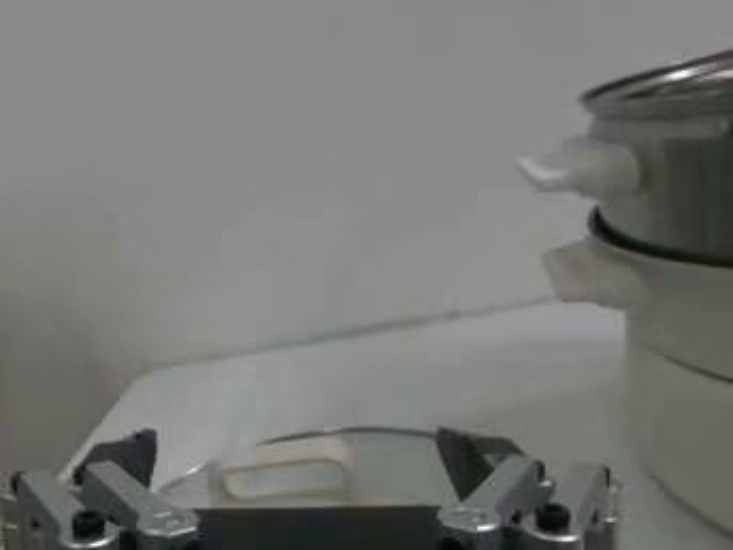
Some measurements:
What is the distance between the camera and the surface at (548, 310)?
A. 36.3 cm
B. 18.3 cm
C. 72.0 cm
D. 9.2 cm
Answer: C
Give the 3D distance separating the surface at (337, 222) and the surface at (73, 128).
A. 17.9 cm
B. 29.9 cm
C. 10.8 cm
D. 6.5 cm
Answer: B
Estimate the distance between the camera and the surface at (77, 135).
A. 71.2 cm
B. 33.8 cm
Answer: A
Find the distance between the surface at (73, 128) and the camera.
A. 539.5 cm
B. 139.7 cm
C. 274.5 cm
D. 71.1 cm
Answer: D
Verify: the surface at (314, 527) has smaller depth from the camera than the surface at (337, 222).
A. No
B. Yes
Answer: B
Need depth of the surface at (408, 465) from the camera.
A. 48.7 cm
B. 87.7 cm
Answer: A
So how far is the surface at (548, 310) from the surface at (731, 461)?
A. 22.6 cm
B. 37.6 cm
C. 13.6 cm
Answer: B
How far is the surface at (731, 461) from me, looking through this camera?
A. 52.9 cm
B. 34.7 cm
Answer: B
